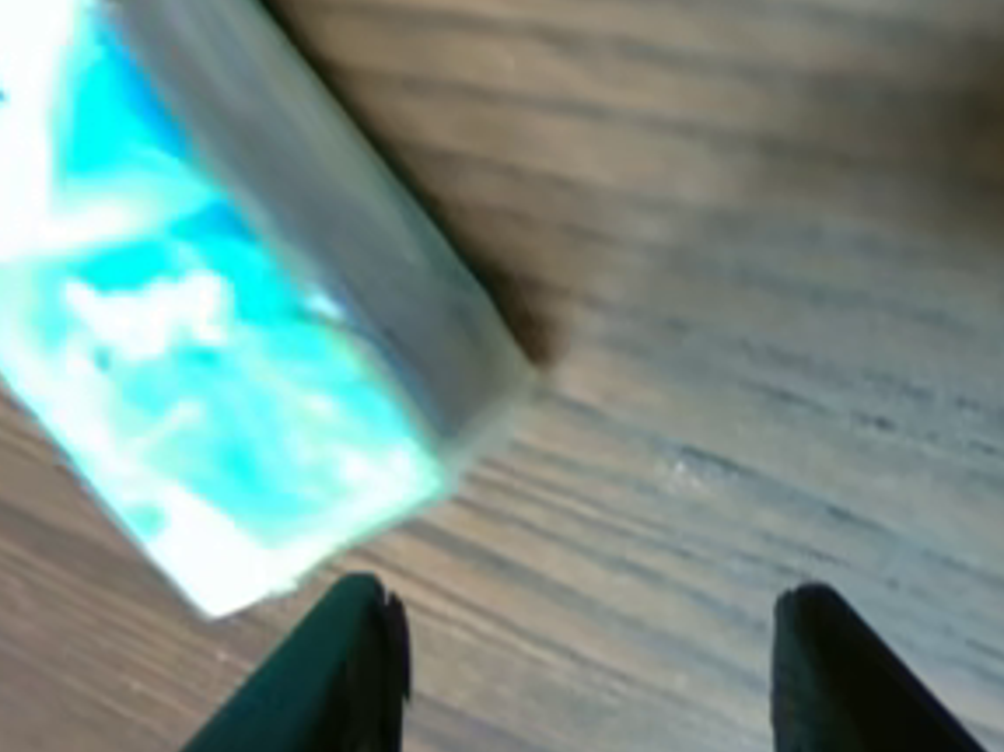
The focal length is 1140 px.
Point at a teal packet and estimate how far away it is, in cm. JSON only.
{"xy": [162, 232], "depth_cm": 11.6}
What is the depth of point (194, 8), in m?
0.124
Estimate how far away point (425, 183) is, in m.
0.137
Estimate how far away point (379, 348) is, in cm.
11.9
